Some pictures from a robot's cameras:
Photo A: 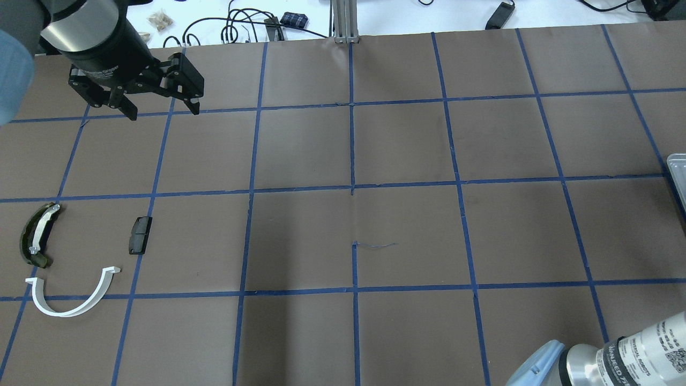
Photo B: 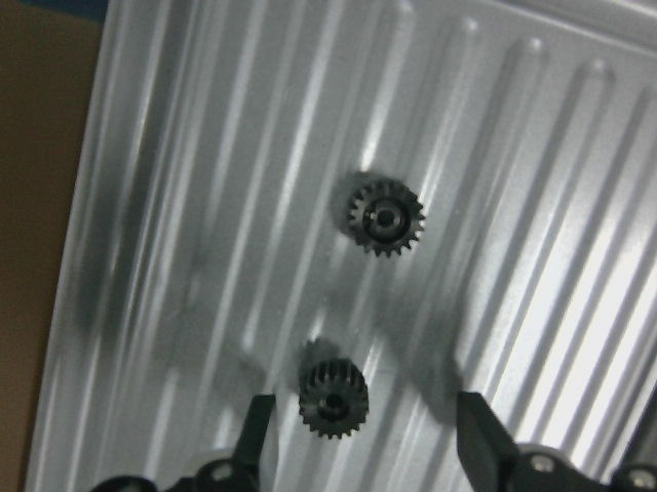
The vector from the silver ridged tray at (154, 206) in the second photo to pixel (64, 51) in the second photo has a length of 50mm.
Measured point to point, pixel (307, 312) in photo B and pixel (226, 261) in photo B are 29mm apart.
